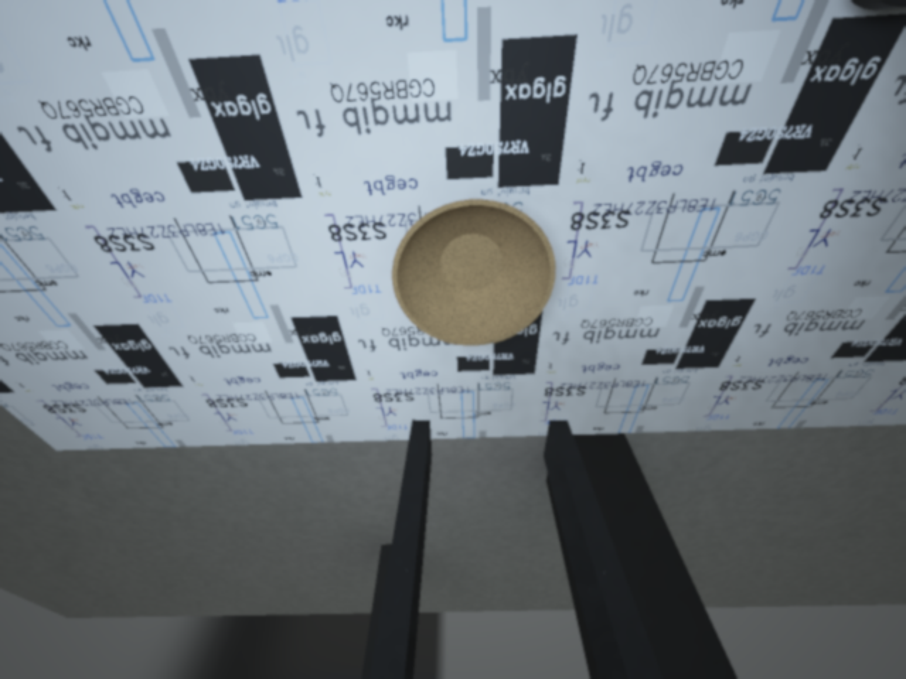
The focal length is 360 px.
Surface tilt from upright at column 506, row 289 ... 51 degrees
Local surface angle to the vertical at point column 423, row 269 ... 49 degrees
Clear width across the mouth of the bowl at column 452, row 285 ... 13.1 cm
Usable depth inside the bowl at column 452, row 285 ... 3.6 cm
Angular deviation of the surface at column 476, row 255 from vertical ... 90 degrees
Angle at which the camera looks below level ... 52 degrees
